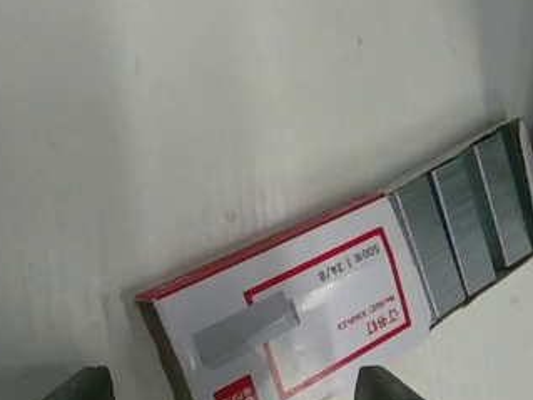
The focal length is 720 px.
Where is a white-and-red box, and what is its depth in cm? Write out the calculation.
Pixel: (299, 310)
Endpoints: (256, 244), (324, 398)
Size in pixels = √((324 - 256)² + (398 - 244)²) = 168 px
Actual size ≈ 4.0 cm
Depth = focal length · actual size / size in pixels = 720 · 4.0 / 168 = 17.1 cm
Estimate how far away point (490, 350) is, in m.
0.216
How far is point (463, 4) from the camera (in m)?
0.206
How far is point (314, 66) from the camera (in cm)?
18.0
